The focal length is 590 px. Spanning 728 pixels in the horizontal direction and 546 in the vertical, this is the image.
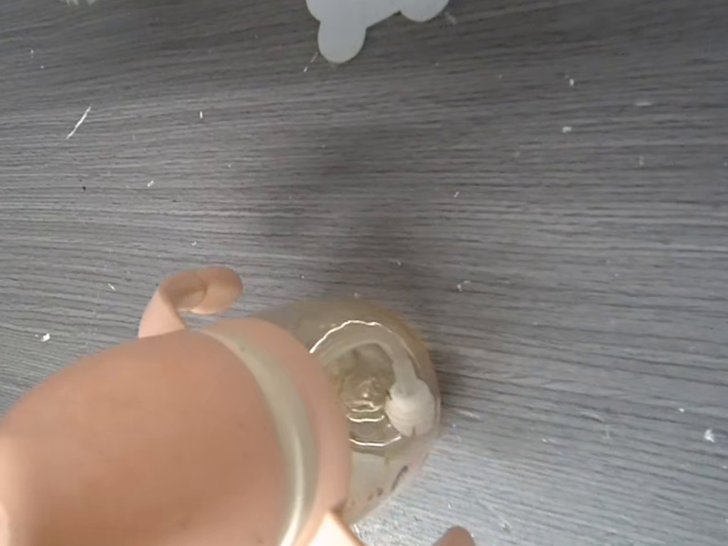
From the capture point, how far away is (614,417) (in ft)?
0.699

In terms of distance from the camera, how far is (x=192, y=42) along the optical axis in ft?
0.882

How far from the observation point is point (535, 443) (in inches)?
8.74

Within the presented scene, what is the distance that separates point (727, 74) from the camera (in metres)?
0.198

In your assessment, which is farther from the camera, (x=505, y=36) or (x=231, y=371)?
(x=505, y=36)

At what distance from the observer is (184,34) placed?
0.270 meters

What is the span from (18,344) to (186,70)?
189mm

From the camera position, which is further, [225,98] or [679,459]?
[225,98]

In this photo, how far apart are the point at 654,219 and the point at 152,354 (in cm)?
16.0

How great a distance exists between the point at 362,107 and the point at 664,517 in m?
0.165

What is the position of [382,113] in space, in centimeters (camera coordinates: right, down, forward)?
(0.5, -5.8, 23.7)

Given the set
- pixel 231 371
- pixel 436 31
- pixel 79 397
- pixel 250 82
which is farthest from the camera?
pixel 250 82

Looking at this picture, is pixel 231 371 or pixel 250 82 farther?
pixel 250 82

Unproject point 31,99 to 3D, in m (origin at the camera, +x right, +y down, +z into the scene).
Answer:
(-0.194, -0.094, 0.313)

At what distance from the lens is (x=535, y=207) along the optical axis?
21.8cm

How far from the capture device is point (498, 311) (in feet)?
0.737

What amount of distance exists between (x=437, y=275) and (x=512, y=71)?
0.071m

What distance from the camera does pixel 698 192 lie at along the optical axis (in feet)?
0.662

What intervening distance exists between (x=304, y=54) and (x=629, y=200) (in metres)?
0.131

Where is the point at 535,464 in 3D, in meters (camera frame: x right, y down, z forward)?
(0.056, 0.062, 0.222)

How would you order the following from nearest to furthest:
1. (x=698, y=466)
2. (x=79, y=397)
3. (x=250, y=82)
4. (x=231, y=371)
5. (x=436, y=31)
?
(x=79, y=397) → (x=231, y=371) → (x=698, y=466) → (x=436, y=31) → (x=250, y=82)

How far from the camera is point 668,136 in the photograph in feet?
0.669

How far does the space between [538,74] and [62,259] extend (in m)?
0.252
